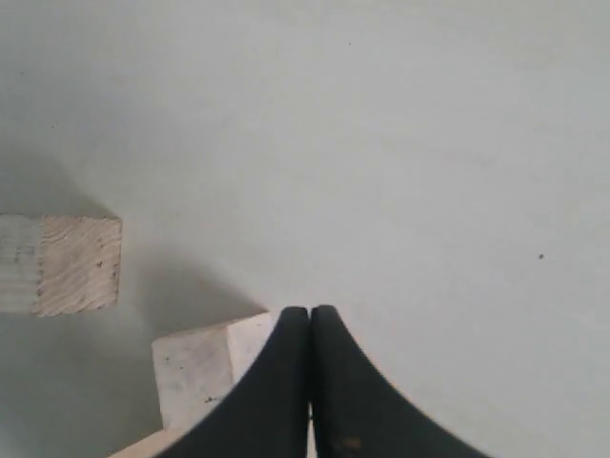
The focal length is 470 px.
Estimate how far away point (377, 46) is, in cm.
21.7
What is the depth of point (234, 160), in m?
0.245
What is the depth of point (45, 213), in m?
0.303
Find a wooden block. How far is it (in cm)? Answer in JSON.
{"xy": [60, 261], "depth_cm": 23.8}
